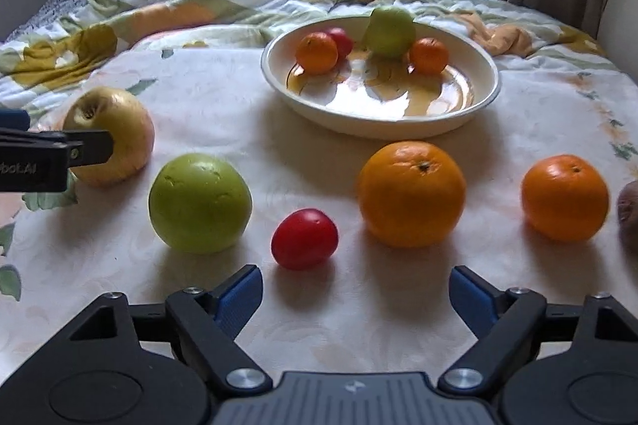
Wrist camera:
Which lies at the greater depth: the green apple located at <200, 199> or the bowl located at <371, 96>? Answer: the bowl
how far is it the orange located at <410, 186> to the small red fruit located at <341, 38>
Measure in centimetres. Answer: 20.3 cm
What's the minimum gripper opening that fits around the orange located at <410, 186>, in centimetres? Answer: 5.4 cm
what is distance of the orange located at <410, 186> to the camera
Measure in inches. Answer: 6.8 in
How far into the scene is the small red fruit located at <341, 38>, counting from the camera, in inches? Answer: 12.6 in
